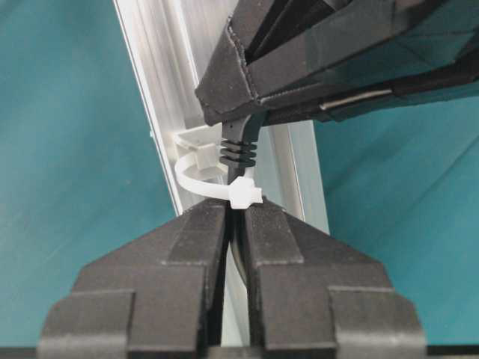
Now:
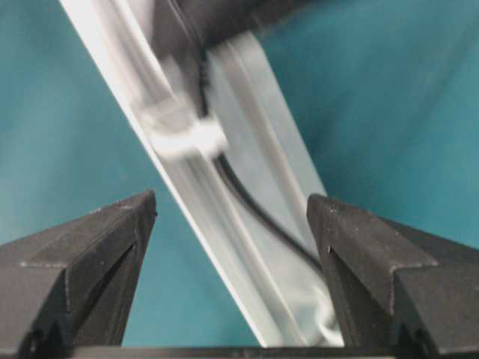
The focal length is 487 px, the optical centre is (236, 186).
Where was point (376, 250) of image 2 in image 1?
on the gripper
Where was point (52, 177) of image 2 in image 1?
[60, 171]
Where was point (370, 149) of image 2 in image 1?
[390, 217]
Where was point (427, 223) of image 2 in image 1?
[420, 299]
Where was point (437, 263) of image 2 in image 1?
on the gripper
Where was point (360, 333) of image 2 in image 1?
on the gripper
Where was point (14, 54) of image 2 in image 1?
[55, 31]
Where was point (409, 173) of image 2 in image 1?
[419, 248]
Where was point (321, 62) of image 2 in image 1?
[370, 120]
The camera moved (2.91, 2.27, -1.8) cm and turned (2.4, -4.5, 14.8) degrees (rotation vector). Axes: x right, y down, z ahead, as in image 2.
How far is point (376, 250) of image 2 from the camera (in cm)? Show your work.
Match in image 1: it moves with the camera, so can't triangulate
Depth ≈ 9.5 cm
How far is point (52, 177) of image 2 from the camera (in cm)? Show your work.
Match in image 1: (60, 171)
Lens distortion: small
Without the rotation = (60, 171) rotated by (-2.4, 4.5, -14.8) degrees = (106, 231)
Disparity in x = 106 − 52 = 54 px
Pixels from centre = 106 − 236 = -130 px
Depth = (focal length × move right − pixels from centre × move ahead) / disparity = (487 × 2.91 − (-130) × (-1.8)) / 54 = (1417.17 − 234) / 54 = 1183.17 / 54 = 21.9 cm
